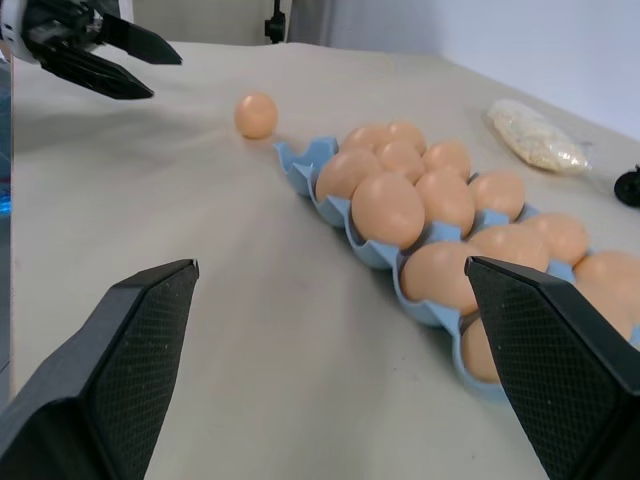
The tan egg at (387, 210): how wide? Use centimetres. 4.2 cm, roughly.
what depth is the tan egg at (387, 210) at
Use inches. Somewhere near 8.7 in.
